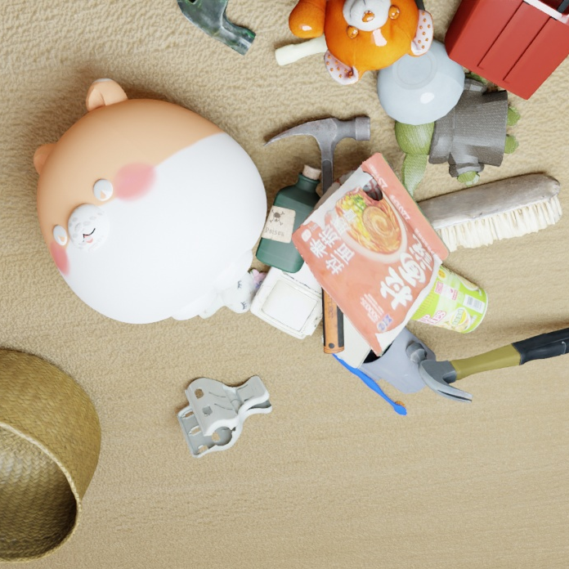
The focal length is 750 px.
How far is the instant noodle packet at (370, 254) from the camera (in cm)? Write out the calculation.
Opposite edges: (327, 191), (419, 305)
True size ≈ 16.8 cm
Apparent size = √((419 − 327)² + (305 − 191)²) = 146 px
Distance = focal length × true size ÷ apparent size = 750 × 16.8 ÷ 146 = 86.3 cm
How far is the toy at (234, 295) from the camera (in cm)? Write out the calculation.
Opposite edges: (203, 318), (263, 271)
True size ≈ 11.0 cm
Apparent size = √((263 − 203)² + (318 − 271)²) = 76 px
Distance = focal length × true size ÷ apparent size = 750 × 11.0 ÷ 76 = 108.6 cm
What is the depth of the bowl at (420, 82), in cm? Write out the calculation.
Opposite edges: (383, 109), (459, 64)
True size ≈ 10.4 cm
Apparent size = √((459 − 383)² + (109 − 64)²) = 88 px
Distance = focal length × true size ÷ apparent size = 750 × 10.4 ÷ 88 = 88.6 cm
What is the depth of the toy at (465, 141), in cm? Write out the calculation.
Opposite edges: (400, 177), (508, 101)
True size ≈ 16.4 cm
Apparent size = √((508 − 400)² + (177 − 101)²) = 132 px
Distance = focal length × true size ÷ apparent size = 750 × 16.4 ÷ 132 = 93.2 cm
